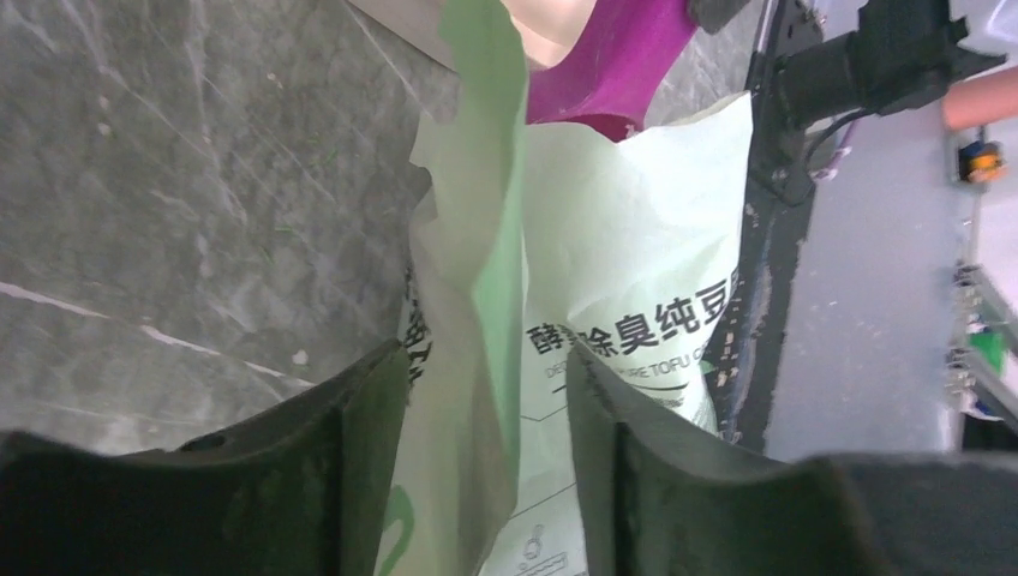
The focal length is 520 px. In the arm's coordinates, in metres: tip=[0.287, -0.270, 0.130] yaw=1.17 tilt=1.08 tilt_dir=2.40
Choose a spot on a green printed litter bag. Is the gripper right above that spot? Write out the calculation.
Green printed litter bag: at (472, 215)
Going straight down, the gripper lands at: (358, 344)
Gap right in the picture ~ -0.019 m (measured in the arm's xy plane; from this camera angle, the point appears right of the landing spot)
Gap up in the picture ~ 0.032 m
Picture right, in the arm's axes = (cos(yaw), sin(yaw)) = (cos(1.17), sin(1.17)) = (0.390, 0.921)
Picture up, in the arm's axes = (-sin(yaw), cos(yaw)) = (-0.921, 0.390)
Move = gap right * picture right + gap up * picture up = -0.019 * (0.390, 0.921) + 0.032 * (-0.921, 0.390) = (-0.037, -0.005) m
Target = tip + move = (0.287, -0.270) + (-0.037, -0.005) = (0.250, -0.275) m
Length of the move = sqrt((-0.037)**2 + (-0.005)**2) = 0.037 m
Lined up (within 0.02 m)? 0.037 >= 0.02, so no
